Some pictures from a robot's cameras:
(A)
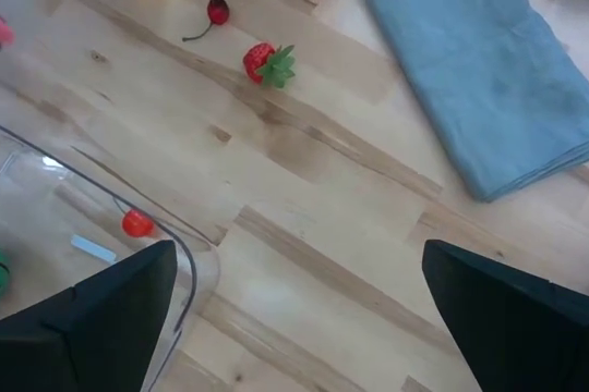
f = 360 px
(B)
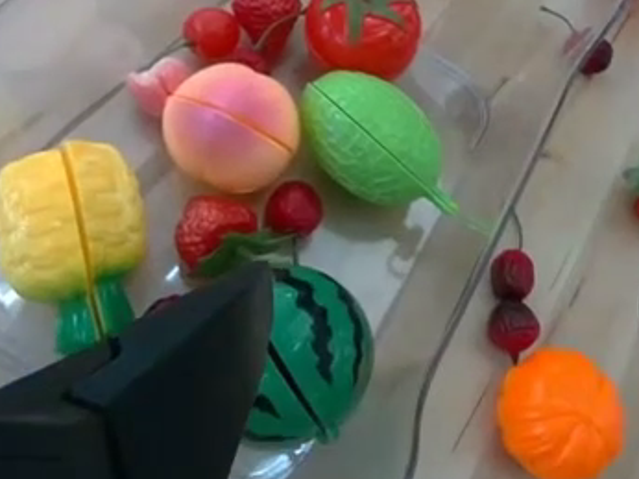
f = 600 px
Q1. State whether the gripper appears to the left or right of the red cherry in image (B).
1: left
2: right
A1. 1: left

